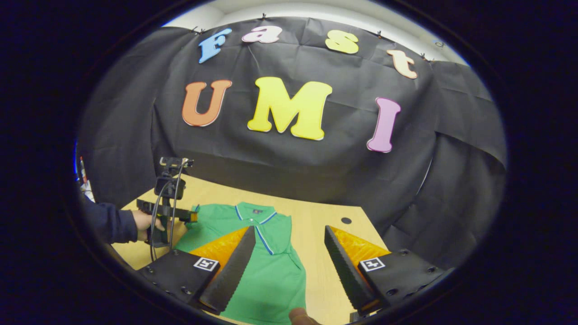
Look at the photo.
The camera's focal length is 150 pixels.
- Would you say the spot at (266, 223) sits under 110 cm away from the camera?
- yes
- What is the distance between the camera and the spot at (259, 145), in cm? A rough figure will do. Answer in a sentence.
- The camera is separated from the spot at (259, 145) by 67 cm.
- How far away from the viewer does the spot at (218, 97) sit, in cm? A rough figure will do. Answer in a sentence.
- The distance between the camera and the spot at (218, 97) comes out to 61 cm.
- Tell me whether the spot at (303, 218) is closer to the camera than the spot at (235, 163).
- yes
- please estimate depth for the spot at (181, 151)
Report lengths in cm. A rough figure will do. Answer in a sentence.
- In camera coordinates, the spot at (181, 151) has a depth of 69 cm.
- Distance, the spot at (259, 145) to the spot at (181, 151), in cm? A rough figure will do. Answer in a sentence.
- distance from the spot at (259, 145) to the spot at (181, 151) is roughly 51 cm
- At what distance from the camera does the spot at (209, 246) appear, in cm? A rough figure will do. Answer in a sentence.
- Seen from the camera, the spot at (209, 246) lies at a depth of 9 cm.
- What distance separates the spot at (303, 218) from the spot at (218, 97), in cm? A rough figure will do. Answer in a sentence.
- In the real scene, the spot at (303, 218) and the spot at (218, 97) are separated by 80 cm, point to point.
